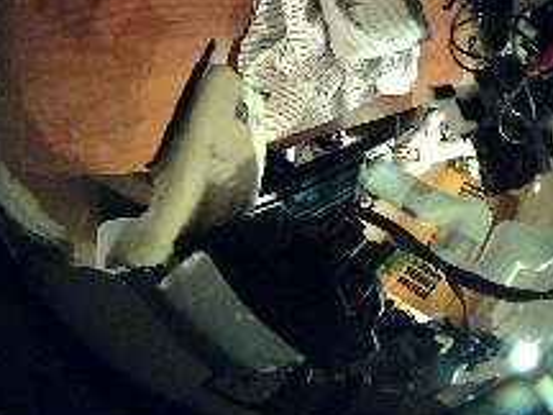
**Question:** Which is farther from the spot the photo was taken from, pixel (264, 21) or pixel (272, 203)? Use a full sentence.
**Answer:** From the camera's viewpoint, the farther of pixel (264, 21) and pixel (272, 203) is pixel (272, 203).

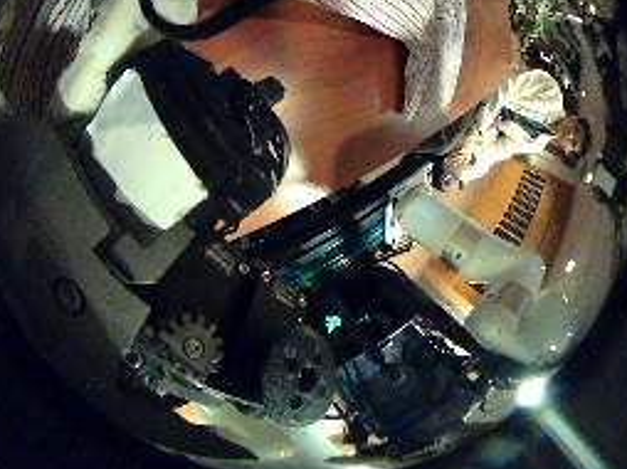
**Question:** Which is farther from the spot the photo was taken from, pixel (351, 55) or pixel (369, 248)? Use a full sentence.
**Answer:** From the camera's viewpoint, the farther of pixel (351, 55) and pixel (369, 248) is pixel (369, 248).

